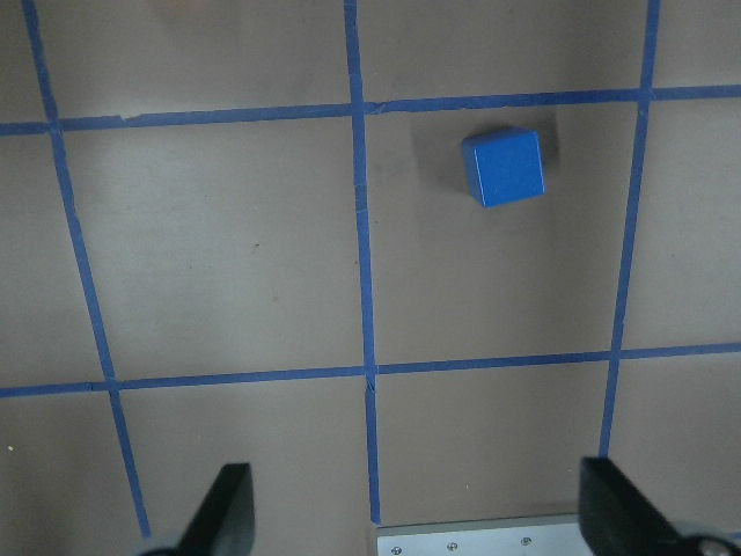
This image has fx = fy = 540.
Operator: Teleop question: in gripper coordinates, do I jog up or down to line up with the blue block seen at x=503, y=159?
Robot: Move up.
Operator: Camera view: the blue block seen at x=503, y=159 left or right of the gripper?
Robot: The blue block seen at x=503, y=159? right.
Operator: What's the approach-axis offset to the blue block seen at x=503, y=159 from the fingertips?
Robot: About 26.1 centimeters, forward only.
